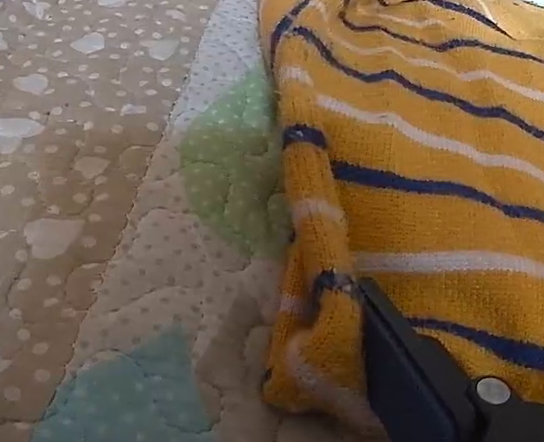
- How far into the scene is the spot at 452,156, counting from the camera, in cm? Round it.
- approx. 14 centimetres
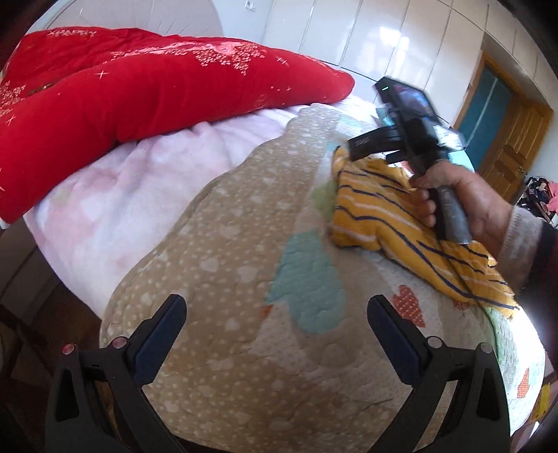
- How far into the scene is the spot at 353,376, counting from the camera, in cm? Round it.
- approx. 11 centimetres
